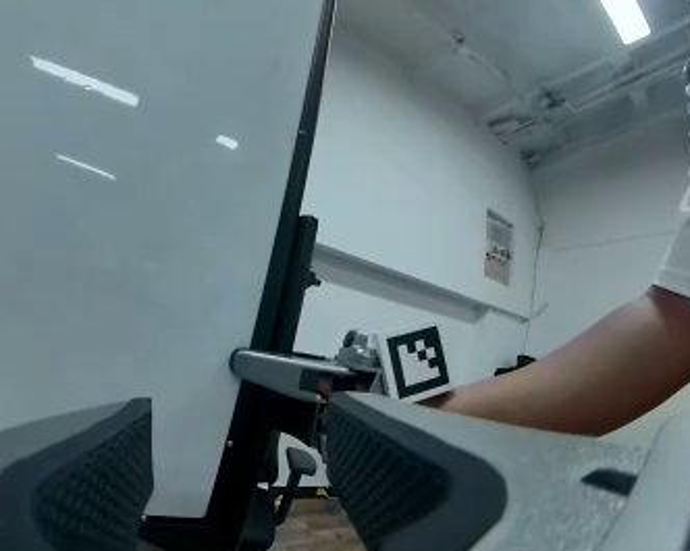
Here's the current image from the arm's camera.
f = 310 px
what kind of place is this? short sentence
It's an indoor room with white walls and exposed pipes or ducting along the ceiling.
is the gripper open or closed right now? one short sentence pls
The gripper is open, with a clear gap between its two jaws.
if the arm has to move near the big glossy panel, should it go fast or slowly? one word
Slowly
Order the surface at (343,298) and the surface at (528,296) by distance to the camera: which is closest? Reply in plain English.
The surface at (343,298) is closer to the camera.
